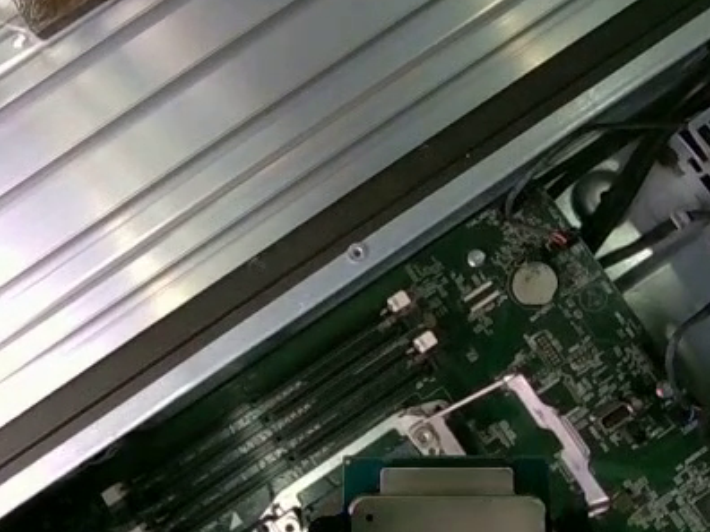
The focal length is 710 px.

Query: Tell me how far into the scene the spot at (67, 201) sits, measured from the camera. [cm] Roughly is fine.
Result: Depth: 37 cm.
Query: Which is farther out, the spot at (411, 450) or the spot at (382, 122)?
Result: The spot at (382, 122).
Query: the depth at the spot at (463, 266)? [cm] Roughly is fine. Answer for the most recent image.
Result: Roughly 32 cm from the viewpoint.
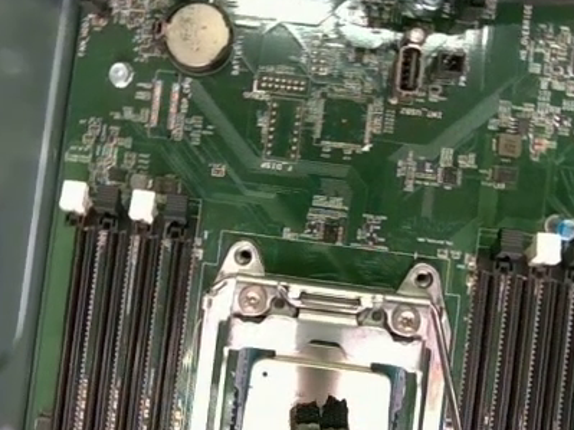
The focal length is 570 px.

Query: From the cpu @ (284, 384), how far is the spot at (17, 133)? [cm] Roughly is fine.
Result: Best guess: 11 cm.
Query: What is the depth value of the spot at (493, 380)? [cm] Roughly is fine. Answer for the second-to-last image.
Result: It's about 31 cm away.
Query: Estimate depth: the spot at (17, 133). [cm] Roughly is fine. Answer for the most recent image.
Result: The depth is 16 cm.
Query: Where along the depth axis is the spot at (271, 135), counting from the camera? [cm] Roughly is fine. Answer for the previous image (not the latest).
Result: Approximately 36 cm.
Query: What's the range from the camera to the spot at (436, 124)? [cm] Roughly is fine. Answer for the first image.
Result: 36 cm.
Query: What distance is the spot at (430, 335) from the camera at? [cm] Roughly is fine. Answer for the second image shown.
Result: Close to 17 cm.
